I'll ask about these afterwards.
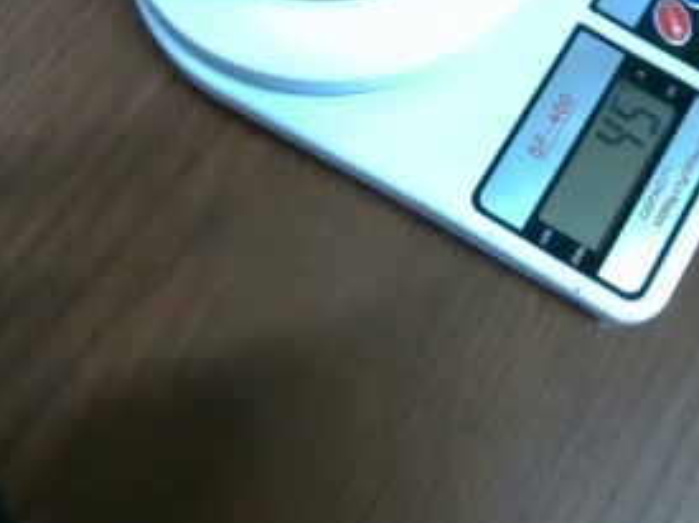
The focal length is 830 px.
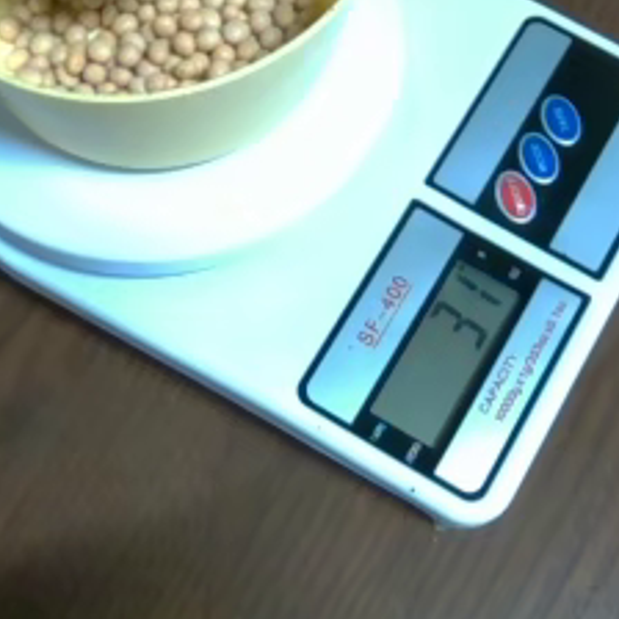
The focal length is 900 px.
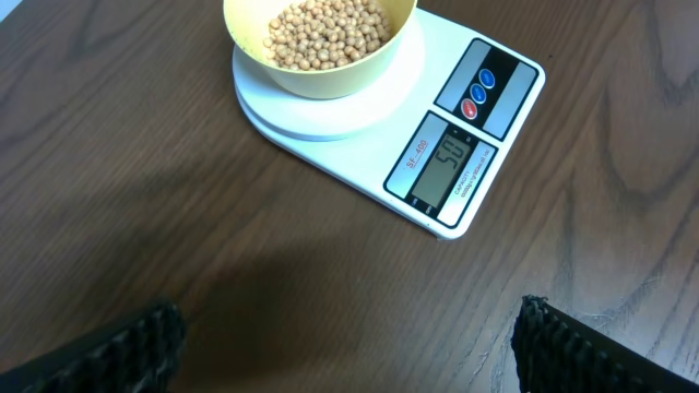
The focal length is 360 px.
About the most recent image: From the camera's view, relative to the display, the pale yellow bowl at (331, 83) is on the left.
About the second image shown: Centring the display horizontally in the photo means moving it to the left.
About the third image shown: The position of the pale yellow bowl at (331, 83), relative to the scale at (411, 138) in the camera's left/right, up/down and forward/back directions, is 2.1 in to the left, 1.1 in up and 1.2 in back.
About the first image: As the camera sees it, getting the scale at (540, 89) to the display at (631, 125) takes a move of 1.0 in to the right, 0.4 in down and 0.1 in back.
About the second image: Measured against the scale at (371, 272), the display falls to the right in the image.
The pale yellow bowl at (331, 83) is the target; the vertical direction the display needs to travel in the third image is up.
